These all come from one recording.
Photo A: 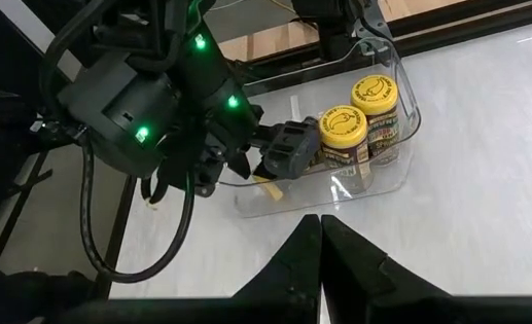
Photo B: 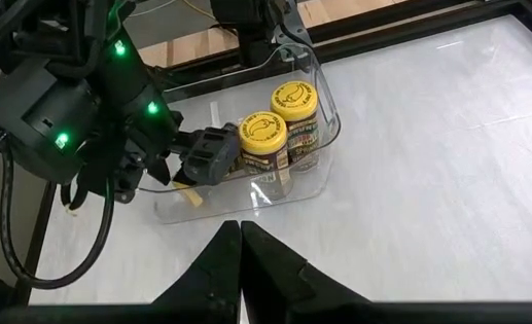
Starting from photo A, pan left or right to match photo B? right
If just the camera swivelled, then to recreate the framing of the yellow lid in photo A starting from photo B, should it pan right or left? left
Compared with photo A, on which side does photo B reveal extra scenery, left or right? right
